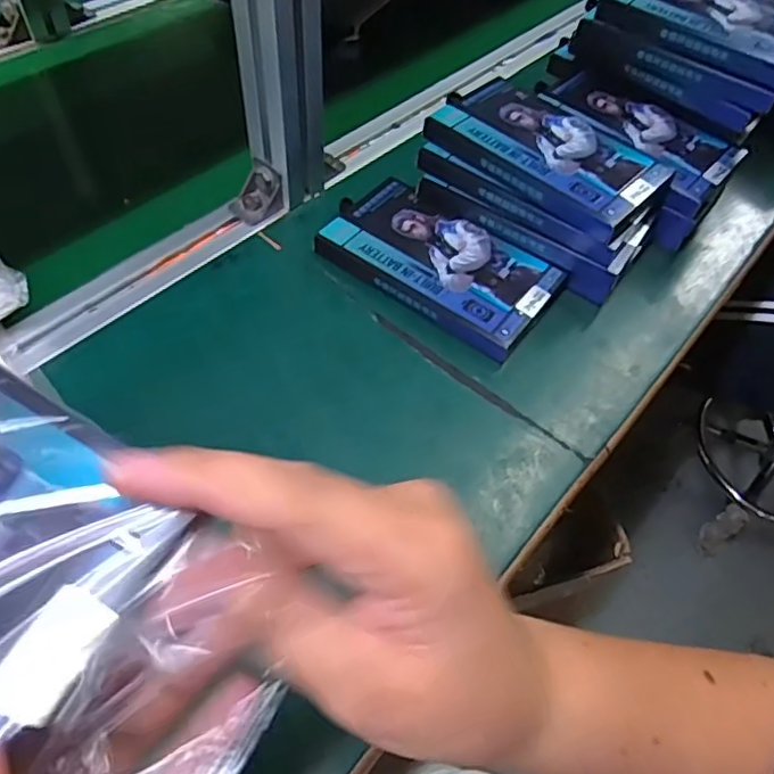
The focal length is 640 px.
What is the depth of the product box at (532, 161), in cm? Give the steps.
Edge pixels: (447, 100), (639, 208)
Real size ~ 16.5 cm
Size in the image = sqrt((639 - 447)**2 + (208 - 100)**2) = 220 px
Distance from the camera = focal length * real size / size in the image = 640 * 16.5 / 220 = 48.0 cm
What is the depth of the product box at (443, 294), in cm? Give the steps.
Edge pixels: (340, 202), (535, 319)
Real size ~ 16.8 cm
Size in the image = sqrt((535 - 340)**2 + (319 - 202)**2) = 227 px
Distance from the camera = focal length * real size / size in the image = 640 * 16.8 / 227 = 47.4 cm
